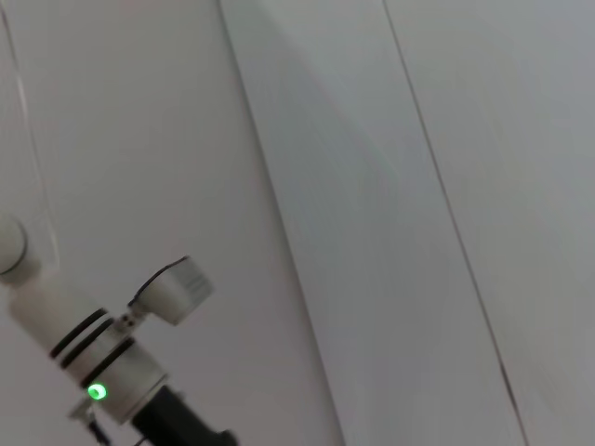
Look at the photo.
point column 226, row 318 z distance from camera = 0.87 meters.
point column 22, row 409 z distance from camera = 0.70 meters.
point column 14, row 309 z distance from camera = 0.49 meters.
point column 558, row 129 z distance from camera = 0.58 meters.
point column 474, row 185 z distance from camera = 0.66 meters.
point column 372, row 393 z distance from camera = 0.84 meters.
